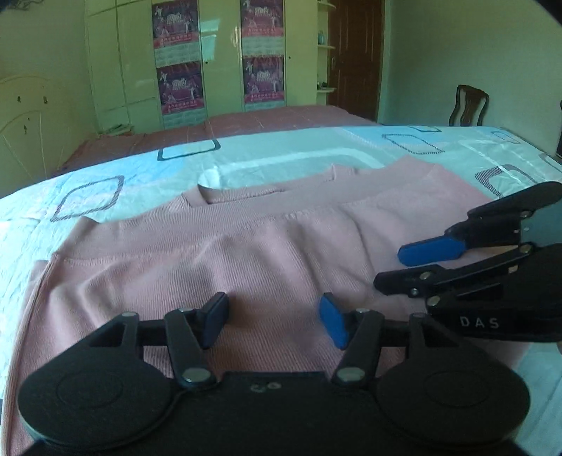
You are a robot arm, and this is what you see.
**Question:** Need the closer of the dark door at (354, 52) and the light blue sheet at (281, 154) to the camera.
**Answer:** The light blue sheet

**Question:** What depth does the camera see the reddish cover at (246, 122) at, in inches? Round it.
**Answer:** 57 in

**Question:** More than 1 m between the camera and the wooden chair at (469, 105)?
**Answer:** Yep

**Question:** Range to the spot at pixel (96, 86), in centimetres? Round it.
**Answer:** 158 cm

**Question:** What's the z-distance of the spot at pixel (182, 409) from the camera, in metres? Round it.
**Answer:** 0.05 m

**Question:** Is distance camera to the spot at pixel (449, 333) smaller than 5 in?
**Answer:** Yep

